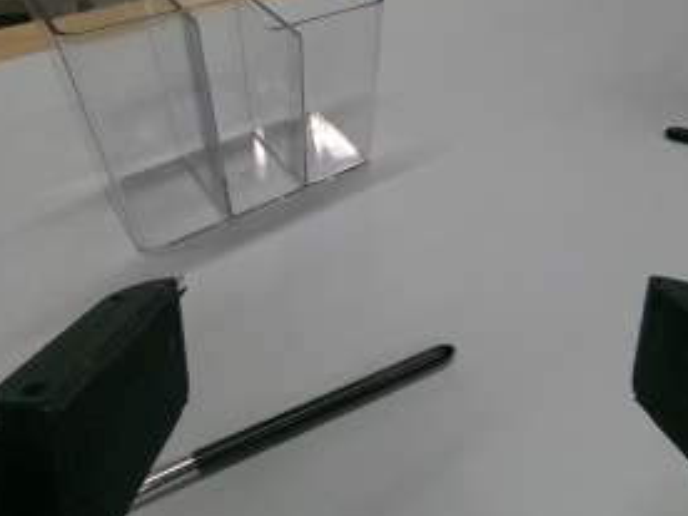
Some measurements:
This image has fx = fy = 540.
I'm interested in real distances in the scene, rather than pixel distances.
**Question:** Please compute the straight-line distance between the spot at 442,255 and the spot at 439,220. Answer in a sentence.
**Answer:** It's about 23 mm.

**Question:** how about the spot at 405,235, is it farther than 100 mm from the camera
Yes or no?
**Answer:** Yes.

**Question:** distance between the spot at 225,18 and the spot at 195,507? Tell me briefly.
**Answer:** 165 mm or so.

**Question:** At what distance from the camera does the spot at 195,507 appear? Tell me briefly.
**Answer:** 170 mm or so.

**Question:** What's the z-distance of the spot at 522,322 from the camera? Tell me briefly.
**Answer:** Around 223 mm.

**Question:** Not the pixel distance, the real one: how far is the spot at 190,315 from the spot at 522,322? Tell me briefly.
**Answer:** Just about 137 mm.

